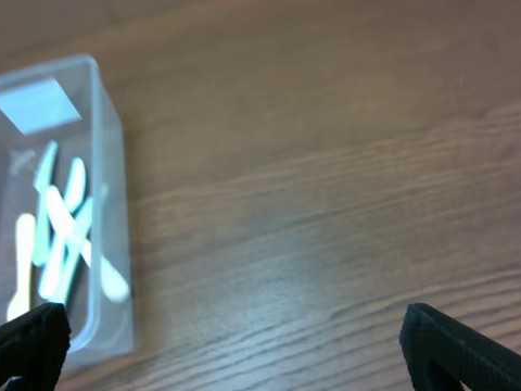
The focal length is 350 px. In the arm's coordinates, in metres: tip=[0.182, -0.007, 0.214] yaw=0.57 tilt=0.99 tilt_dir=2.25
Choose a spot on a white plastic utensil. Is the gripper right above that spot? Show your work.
White plastic utensil: pixel (16, 304)
Going straight down, the gripper lands at: (273, 380)
Error right in the image ≈ -0.249 m
Error up in the image ≈ 0.067 m
Image right, in the arm's axes = (cos(yaw), sin(yaw)) = (cos(0.57), sin(0.57)) = (0.842, 0.540)
Image up, in the arm's axes = (-sin(yaw), cos(yaw)) = (-0.540, 0.842)
Move = error right × image right + error up × image up = -0.249 × (0.842, 0.540) + 0.067 × (-0.540, 0.842) = (-0.246, -0.078) m
New position = tip + move = (0.182, -0.007) + (-0.246, -0.078) = (-0.064, -0.085) m
Length of the move = √((-0.246)² + (-0.078)²) = 0.258 m
Lined up (within 0.02 m)? 0.258 ≥ 0.02, so no
